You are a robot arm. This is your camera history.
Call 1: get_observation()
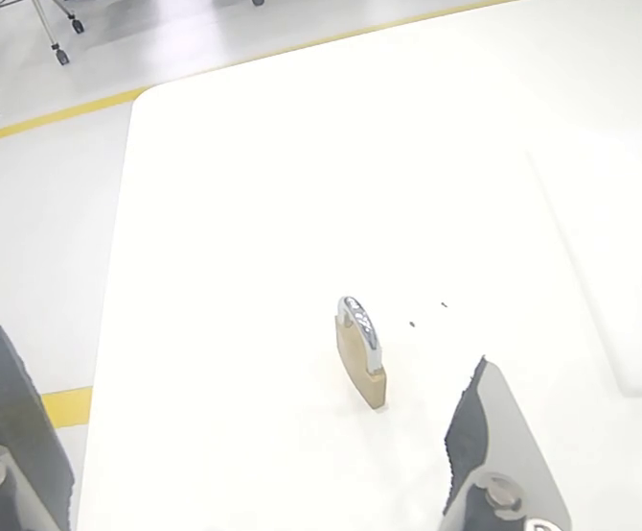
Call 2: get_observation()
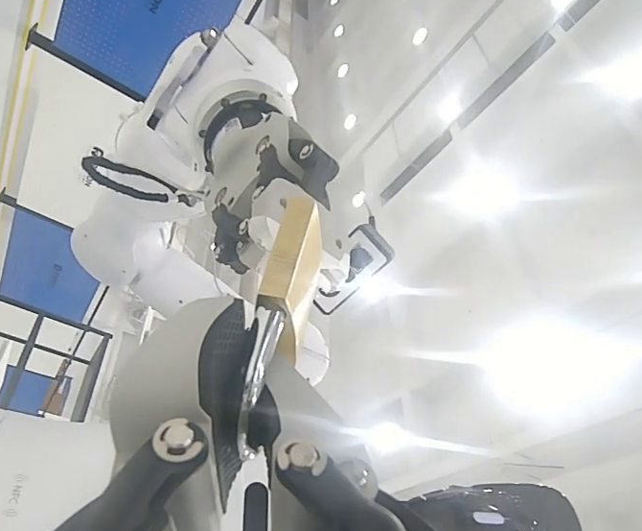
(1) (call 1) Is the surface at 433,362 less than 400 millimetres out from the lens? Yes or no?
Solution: yes
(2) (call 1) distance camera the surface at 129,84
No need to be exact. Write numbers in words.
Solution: two thousand ninety-five millimetres
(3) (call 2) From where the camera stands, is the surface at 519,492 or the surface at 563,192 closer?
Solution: the surface at 519,492
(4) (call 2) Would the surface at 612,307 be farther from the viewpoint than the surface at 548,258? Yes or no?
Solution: no
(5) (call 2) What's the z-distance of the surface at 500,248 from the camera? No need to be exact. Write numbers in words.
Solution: five thousand four hundred sixty-nine millimetres
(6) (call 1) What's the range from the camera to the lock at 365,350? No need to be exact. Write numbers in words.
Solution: two hundred twenty-three millimetres
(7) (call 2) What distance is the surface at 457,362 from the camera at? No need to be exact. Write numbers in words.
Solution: five thousand three hundred three millimetres
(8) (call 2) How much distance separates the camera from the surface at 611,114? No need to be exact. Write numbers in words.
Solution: five thousand one hundred thirty-seven millimetres
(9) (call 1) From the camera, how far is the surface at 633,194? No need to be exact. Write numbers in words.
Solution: three hundred twenty-nine millimetres
